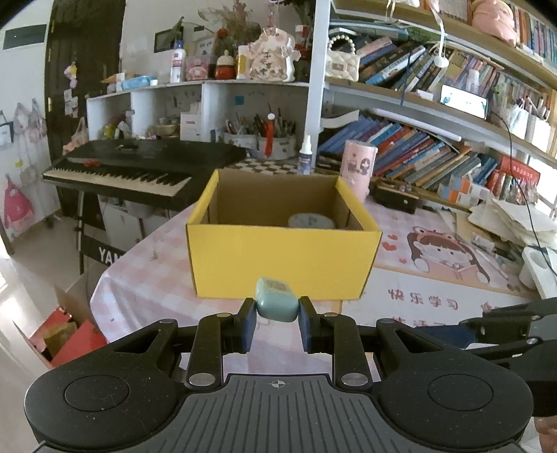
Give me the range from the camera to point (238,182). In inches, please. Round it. About 19 inches
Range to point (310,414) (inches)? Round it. About 2 inches
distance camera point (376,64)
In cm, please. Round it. About 62 centimeters
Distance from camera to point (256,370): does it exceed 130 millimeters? Yes
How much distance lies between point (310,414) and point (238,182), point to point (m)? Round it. About 0.46 meters
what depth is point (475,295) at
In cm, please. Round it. About 39 centimeters
